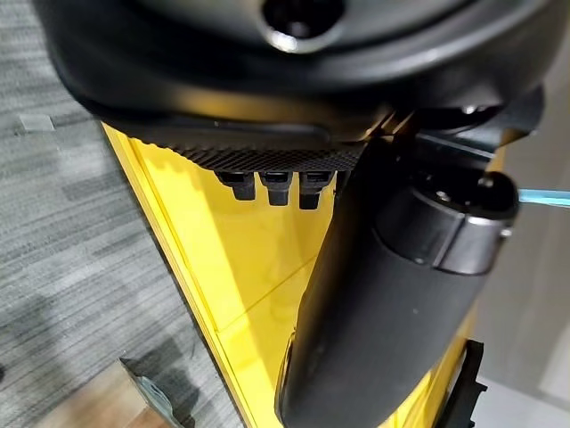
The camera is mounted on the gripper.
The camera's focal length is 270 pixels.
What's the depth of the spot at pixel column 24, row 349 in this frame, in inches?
It's 18.1 in away.
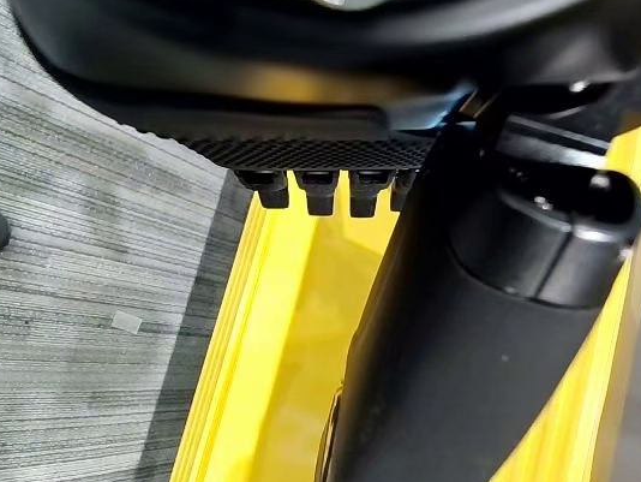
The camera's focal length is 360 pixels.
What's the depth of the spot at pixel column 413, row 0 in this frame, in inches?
It's 1.6 in away.
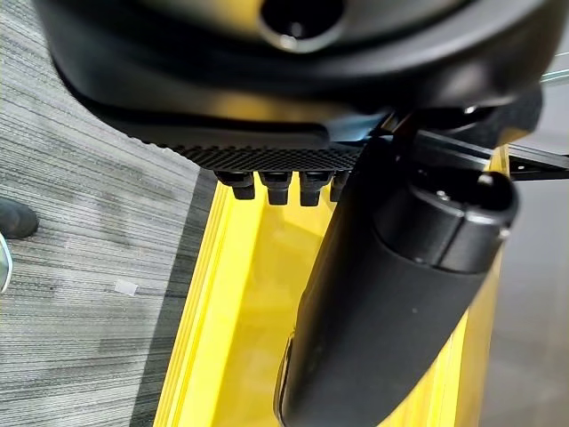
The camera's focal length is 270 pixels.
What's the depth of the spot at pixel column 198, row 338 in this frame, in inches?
It's 18.4 in away.
